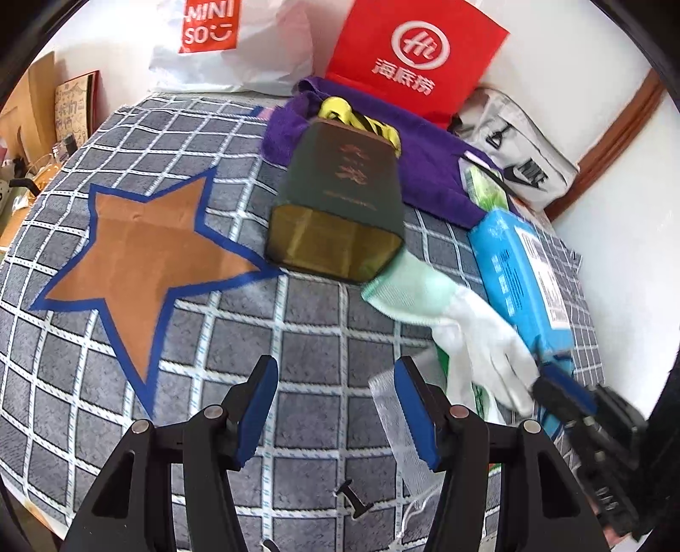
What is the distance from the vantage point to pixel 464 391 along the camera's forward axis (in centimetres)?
15.2

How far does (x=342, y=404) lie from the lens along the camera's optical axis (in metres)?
0.147

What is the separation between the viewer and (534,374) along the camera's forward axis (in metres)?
0.164

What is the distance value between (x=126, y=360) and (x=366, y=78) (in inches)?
17.56

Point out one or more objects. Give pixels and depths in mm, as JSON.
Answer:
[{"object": "bed", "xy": [298, 331], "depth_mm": 160}]

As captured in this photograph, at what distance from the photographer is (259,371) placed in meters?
0.100

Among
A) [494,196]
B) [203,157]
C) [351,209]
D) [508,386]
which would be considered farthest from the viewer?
[494,196]

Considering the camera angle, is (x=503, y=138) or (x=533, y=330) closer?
(x=533, y=330)

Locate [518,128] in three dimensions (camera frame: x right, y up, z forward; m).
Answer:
(0.332, 0.304, 0.315)

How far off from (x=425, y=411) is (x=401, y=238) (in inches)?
3.83

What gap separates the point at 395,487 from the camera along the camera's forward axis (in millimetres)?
132

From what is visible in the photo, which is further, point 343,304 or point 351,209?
point 343,304

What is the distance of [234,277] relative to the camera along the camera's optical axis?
16.2cm

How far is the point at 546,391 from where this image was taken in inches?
4.46

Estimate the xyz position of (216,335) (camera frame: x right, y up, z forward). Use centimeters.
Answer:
(-7.0, -2.4, 14.1)

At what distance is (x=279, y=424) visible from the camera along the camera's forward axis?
13.1cm

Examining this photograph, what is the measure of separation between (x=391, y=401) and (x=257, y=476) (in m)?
0.096

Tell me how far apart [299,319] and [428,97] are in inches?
15.69
